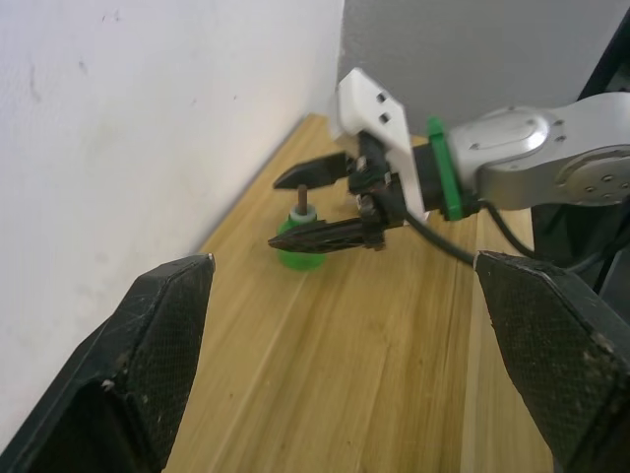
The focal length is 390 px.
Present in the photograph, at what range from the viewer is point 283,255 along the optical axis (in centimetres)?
31.2

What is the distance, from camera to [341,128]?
0.223m

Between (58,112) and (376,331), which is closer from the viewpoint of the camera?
(58,112)

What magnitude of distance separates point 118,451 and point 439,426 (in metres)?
0.232

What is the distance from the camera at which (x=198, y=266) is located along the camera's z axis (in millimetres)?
91

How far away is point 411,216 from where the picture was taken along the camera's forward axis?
0.248 meters

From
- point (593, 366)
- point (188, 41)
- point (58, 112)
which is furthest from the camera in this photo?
point (188, 41)

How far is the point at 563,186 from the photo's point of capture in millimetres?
232

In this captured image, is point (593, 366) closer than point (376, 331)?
Yes

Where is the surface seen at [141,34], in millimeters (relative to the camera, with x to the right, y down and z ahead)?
(-107, -122, 236)

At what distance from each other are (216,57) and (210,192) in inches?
4.41

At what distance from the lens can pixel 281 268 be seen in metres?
0.332

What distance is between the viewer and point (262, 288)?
31.6cm

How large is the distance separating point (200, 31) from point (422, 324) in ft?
0.902

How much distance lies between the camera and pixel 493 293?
9.6 cm

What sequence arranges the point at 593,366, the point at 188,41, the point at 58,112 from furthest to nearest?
the point at 188,41 > the point at 58,112 > the point at 593,366

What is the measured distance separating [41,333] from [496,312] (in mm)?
249

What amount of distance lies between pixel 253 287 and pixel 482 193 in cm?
18.5

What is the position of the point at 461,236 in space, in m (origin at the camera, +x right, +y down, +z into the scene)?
(0.138, 0.001, 0.366)

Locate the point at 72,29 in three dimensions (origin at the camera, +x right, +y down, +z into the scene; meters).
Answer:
(-0.126, -0.107, 0.200)

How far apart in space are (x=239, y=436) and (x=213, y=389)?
36mm

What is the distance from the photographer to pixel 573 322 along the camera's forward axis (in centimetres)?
6.6
